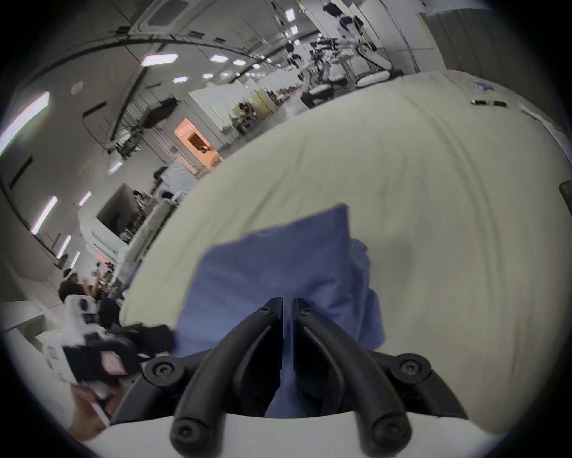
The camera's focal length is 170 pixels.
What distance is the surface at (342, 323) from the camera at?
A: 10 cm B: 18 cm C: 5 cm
A
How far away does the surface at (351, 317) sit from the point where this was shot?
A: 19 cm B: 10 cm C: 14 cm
B
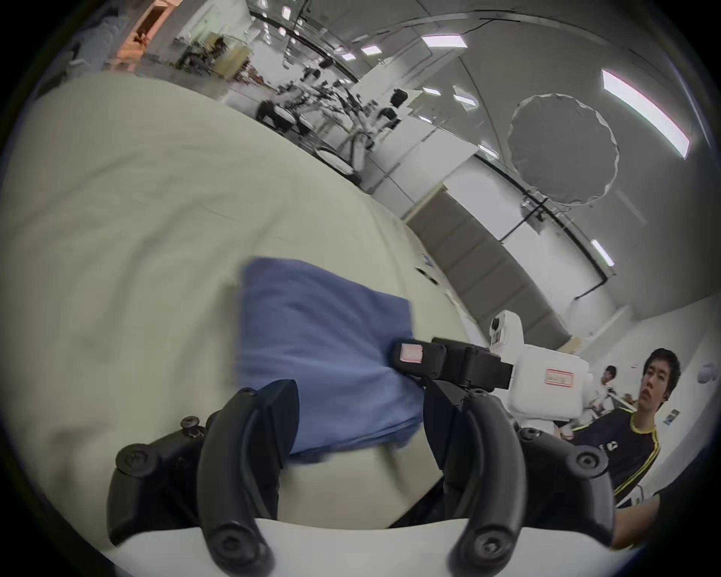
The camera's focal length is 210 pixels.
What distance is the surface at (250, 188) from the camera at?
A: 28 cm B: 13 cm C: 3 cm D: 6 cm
A
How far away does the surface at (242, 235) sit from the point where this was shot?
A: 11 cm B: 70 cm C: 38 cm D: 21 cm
D
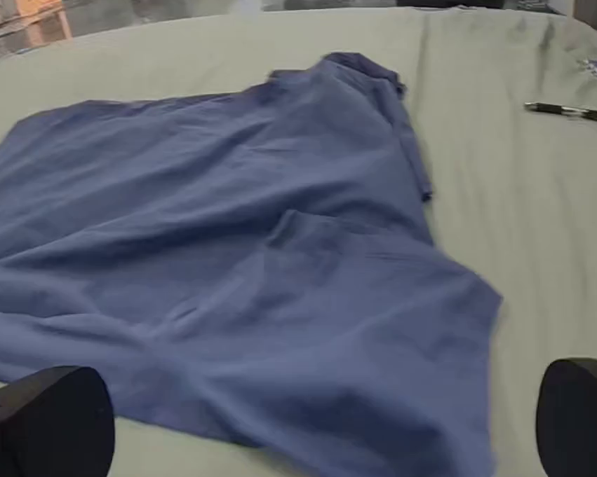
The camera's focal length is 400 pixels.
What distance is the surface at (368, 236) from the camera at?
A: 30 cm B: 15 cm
A
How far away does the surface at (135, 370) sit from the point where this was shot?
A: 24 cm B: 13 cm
A
